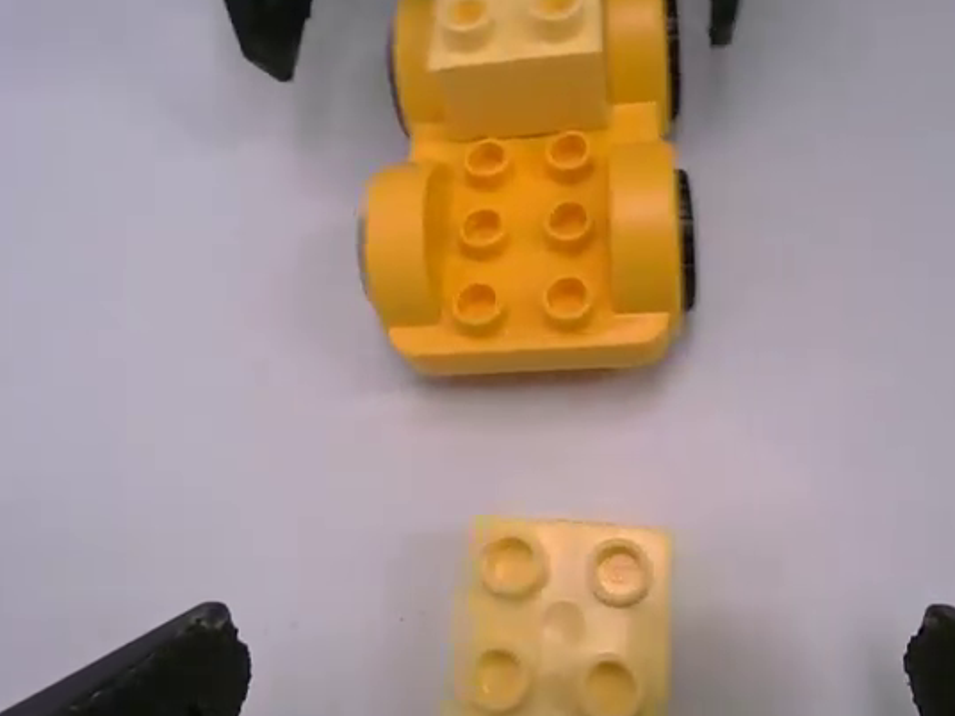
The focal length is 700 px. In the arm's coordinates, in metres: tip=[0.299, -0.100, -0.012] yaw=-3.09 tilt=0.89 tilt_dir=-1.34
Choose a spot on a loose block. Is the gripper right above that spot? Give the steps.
Loose block: at (563, 674)
Where the gripper would land: (583, 648)
Gap right in the picture ≈ -0.002 m
Gap up in the picture ≈ -0.004 m
Picture right, in the arm's axes = (cos(yaw), sin(yaw)) = (cos(-3.09), sin(-3.09)) = (-0.999, -0.052)
Picture up, in the arm's axes = (-sin(yaw), cos(yaw)) = (0.052, -0.999)
Move = gap right × picture right + gap up × picture up = -0.002 × (-0.999, -0.052) + (-0.004) × (0.052, -0.999) = (0.002, 0.004) m
Target = tip + move = (0.299, -0.100) + (0.002, 0.004) = (0.301, -0.096) m
Distance to move = √(0.002² + 0.004²) = 0.004 m
Lined up (within 0.02 m)? 0.004 < 0.02, so yes
